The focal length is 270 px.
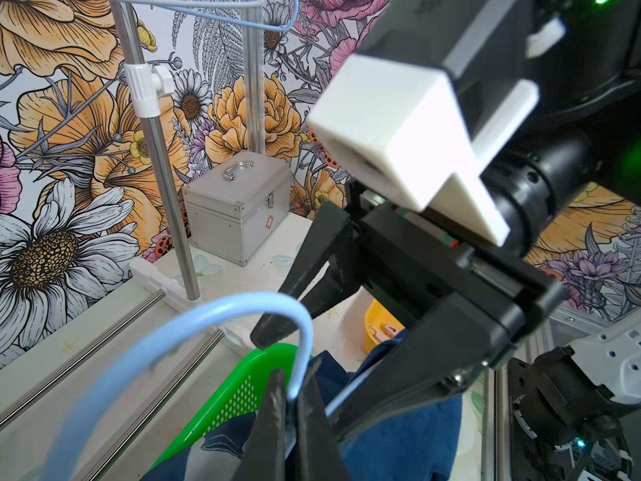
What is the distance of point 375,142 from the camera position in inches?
2.52

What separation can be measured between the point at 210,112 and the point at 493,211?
0.703m

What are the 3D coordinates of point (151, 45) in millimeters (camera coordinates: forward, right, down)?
(470, -321, -345)

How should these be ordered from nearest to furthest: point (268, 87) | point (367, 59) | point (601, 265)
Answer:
point (367, 59) < point (601, 265) < point (268, 87)

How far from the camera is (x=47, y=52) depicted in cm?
34.5

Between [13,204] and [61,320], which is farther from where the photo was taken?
[61,320]

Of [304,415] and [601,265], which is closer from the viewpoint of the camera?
[304,415]

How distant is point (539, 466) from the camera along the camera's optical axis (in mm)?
411

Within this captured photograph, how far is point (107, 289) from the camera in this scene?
54.7cm

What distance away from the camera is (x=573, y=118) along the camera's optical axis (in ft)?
0.427

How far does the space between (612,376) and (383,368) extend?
1.283 ft

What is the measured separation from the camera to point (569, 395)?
1.220 ft

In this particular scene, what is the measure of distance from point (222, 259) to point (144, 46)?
434mm

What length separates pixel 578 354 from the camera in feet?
1.201

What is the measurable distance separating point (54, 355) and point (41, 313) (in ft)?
0.261

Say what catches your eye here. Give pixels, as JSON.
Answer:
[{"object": "pale blue wire hanger", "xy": [251, 302]}]

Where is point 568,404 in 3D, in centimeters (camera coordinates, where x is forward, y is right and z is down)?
(37.3, 30.5, 19.0)

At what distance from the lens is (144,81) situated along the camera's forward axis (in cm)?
27.4
